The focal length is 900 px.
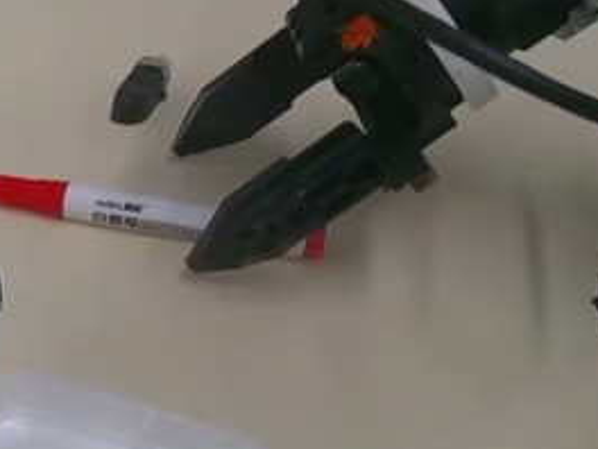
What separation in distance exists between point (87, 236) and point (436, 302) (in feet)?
0.419

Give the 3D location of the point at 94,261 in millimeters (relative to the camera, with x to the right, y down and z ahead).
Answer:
(-72, 13, 312)

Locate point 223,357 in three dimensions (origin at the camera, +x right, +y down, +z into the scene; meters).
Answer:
(-0.024, 0.042, 0.285)

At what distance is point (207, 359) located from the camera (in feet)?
0.927

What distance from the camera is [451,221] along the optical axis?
1.184 feet

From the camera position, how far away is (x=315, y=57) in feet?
0.986

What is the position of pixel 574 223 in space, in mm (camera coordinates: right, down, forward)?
(112, -1, 373)

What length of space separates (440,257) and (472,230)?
0.024 metres

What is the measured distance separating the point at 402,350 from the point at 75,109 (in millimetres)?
186

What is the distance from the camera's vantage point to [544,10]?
0.948ft

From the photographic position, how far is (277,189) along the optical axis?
293 millimetres

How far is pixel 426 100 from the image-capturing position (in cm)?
27.2

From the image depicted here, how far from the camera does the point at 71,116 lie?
15.24 inches

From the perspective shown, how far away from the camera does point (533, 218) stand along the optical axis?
0.371 metres

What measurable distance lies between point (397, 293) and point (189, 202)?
3.45 inches

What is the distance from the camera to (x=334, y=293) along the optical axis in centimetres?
31.6

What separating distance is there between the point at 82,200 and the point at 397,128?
121 mm
